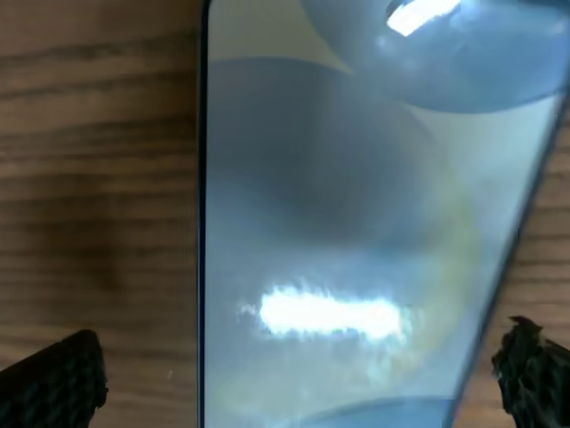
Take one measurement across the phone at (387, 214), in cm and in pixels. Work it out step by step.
Actual size: about 8.2 cm
Edge pixels: (200, 214), (525, 214)
Size in the image = 525 - 200 = 325 px
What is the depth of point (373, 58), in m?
0.08
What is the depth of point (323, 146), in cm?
9.2
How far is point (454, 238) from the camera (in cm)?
9.9
